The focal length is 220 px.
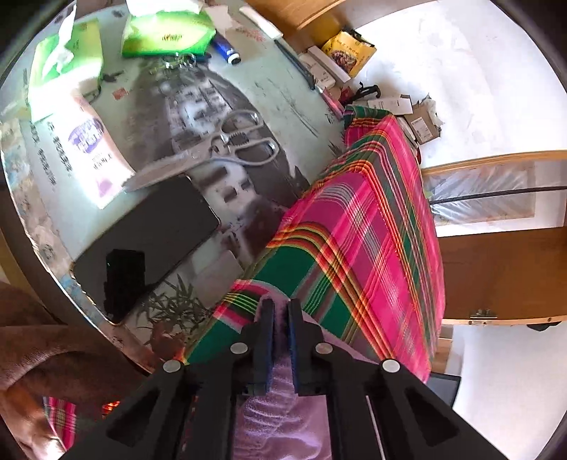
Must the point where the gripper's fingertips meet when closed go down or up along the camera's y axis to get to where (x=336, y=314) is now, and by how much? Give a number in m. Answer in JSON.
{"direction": "down", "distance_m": 0.024}

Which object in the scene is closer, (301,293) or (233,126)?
(301,293)

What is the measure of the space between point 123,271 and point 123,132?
6.02 inches

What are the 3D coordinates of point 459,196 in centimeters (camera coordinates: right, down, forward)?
(144.1, -42.0, 128.5)

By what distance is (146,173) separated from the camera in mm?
185

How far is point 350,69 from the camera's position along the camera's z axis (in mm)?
787

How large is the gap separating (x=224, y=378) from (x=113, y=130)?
0.261 m

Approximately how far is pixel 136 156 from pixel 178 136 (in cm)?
5.7

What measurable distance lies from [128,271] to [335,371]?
0.648ft

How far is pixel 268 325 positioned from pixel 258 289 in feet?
0.163

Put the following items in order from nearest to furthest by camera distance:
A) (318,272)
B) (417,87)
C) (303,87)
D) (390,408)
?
(390,408), (318,272), (303,87), (417,87)

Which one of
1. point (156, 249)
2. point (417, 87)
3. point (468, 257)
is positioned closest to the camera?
point (156, 249)

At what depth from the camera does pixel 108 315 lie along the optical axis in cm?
15.3

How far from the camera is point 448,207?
1426 millimetres

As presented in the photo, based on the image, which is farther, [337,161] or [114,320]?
[337,161]

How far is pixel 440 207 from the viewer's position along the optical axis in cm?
147.1

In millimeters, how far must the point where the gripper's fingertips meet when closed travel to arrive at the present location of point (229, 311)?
37

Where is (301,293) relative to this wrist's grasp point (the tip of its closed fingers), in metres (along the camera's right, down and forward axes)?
(0.015, -0.001, 0.027)

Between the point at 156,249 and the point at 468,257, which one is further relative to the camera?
the point at 468,257

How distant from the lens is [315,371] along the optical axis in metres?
0.072

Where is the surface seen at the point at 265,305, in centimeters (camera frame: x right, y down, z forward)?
(-0.9, 3.2, 12.0)

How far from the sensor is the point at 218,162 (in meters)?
0.246

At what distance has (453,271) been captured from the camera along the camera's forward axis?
1.220 metres

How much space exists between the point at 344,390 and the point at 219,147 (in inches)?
10.74

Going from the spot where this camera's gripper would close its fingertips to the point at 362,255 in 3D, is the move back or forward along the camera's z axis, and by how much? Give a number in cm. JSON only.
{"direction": "forward", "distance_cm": 8.7}

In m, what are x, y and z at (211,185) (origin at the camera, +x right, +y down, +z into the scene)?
(-0.082, -0.074, 0.240)

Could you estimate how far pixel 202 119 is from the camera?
0.232 meters
